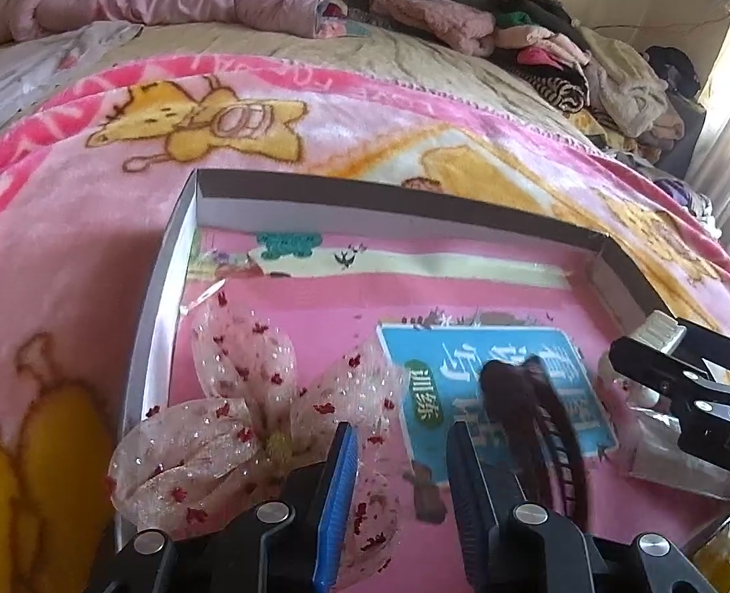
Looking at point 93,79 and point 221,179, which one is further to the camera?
point 93,79

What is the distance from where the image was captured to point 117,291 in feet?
0.560

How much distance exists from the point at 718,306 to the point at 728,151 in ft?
4.743

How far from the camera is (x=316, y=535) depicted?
6.9 centimetres

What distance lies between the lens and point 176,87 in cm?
37.1

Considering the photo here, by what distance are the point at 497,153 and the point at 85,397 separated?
481 mm

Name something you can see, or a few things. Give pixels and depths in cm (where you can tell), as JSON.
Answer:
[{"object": "shallow grey box", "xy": [161, 286], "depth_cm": 14.6}, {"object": "pink cartoon blanket", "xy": [21, 286]}, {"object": "dark maroon hair clip", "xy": [534, 419]}, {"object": "sheer sparkly bow", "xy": [241, 433], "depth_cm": 11.1}]

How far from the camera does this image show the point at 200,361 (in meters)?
0.131

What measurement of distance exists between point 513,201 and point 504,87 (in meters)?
0.807

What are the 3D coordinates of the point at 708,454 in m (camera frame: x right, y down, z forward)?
(0.131, 0.058, 0.108)

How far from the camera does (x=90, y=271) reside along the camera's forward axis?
175 mm

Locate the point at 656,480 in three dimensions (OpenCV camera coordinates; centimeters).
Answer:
(14.8, 9.1, 15.5)

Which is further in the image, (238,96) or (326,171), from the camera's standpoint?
(238,96)

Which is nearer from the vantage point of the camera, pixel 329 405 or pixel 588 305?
pixel 329 405

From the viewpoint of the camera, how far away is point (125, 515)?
0.077m

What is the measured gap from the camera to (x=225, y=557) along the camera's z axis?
0.197ft

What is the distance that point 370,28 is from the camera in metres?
1.227

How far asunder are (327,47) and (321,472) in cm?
97.0
